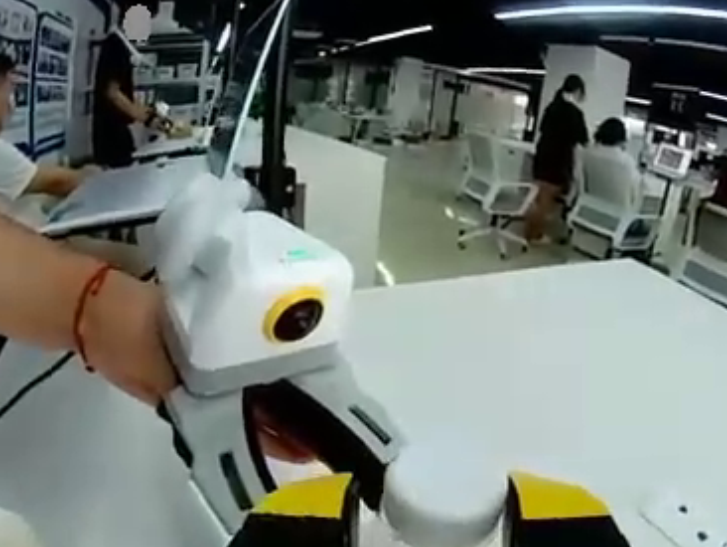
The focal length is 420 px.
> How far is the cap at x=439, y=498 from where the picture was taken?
Roughly 0.091 m.
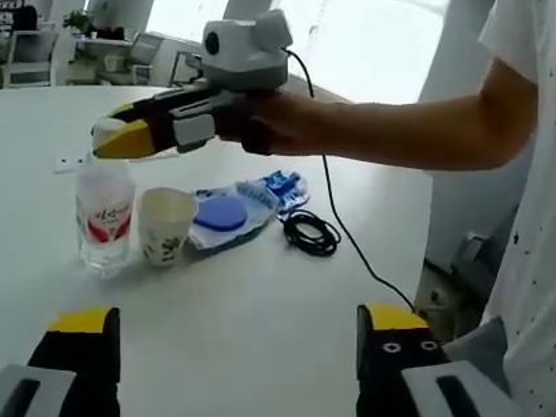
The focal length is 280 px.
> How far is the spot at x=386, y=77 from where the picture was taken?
Roughly 2.165 m.
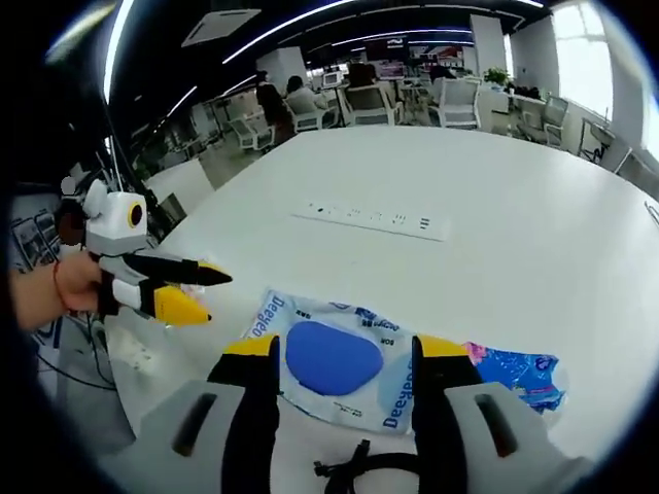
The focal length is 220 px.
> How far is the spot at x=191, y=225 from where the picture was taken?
Roughly 0.538 m.
